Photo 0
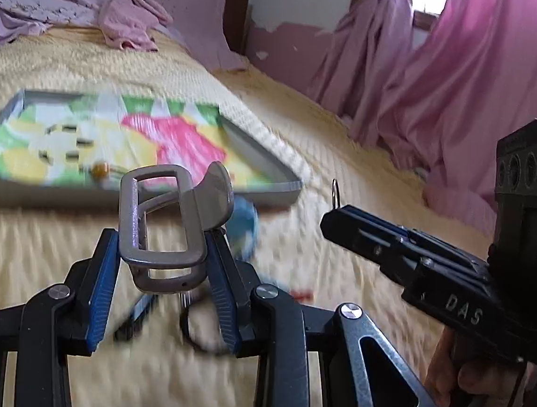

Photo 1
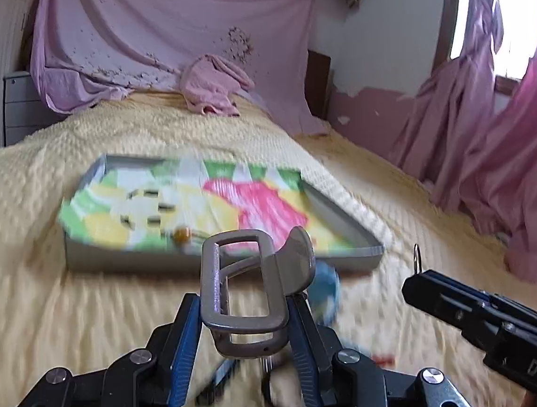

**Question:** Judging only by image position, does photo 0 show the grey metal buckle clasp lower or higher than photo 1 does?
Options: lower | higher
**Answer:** higher

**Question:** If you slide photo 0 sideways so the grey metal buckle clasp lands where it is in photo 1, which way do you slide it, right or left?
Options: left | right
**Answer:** right

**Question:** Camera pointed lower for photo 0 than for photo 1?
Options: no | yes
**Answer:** yes

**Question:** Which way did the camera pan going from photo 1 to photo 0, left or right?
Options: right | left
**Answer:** right

